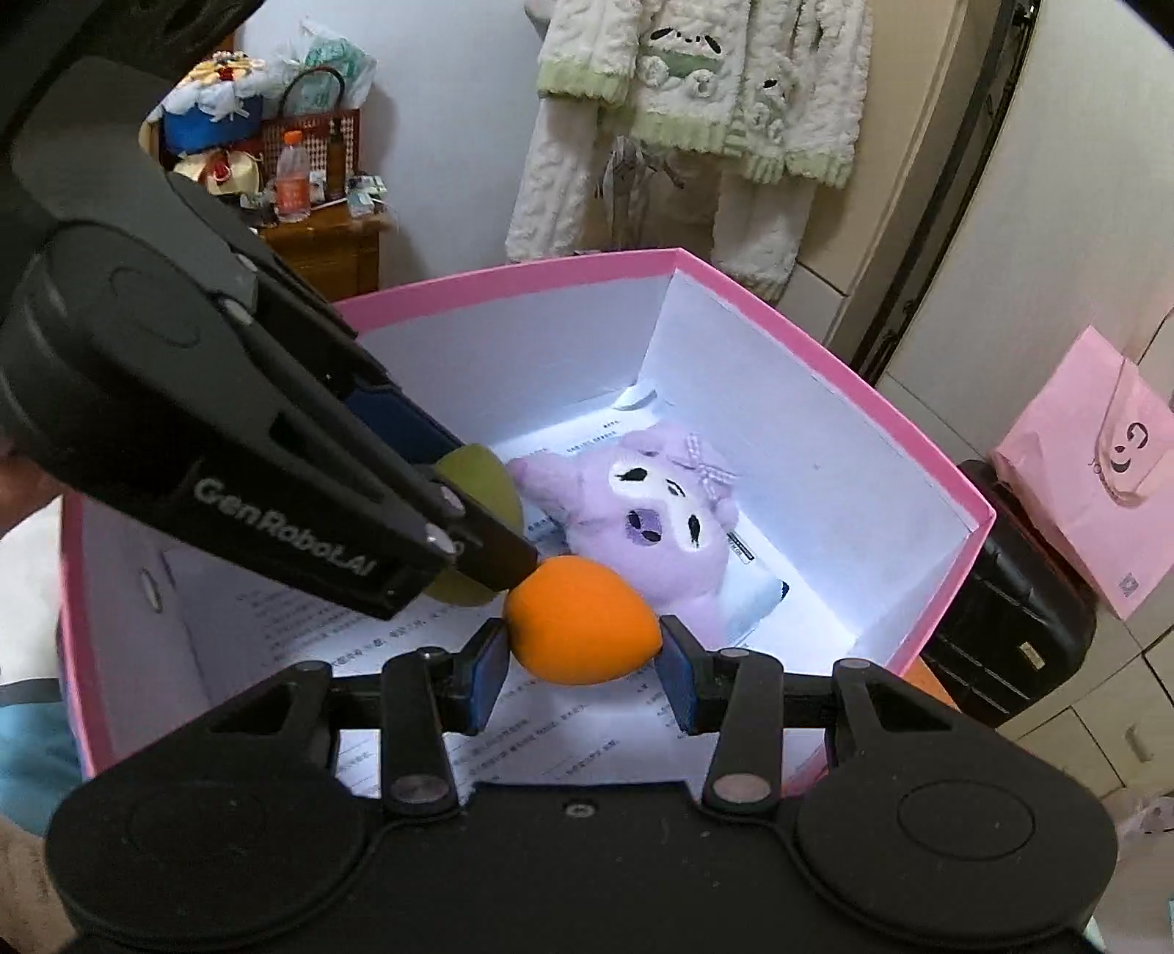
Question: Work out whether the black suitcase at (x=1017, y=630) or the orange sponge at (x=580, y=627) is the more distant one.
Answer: the black suitcase

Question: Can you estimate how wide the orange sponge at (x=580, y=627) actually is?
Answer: about 35 mm

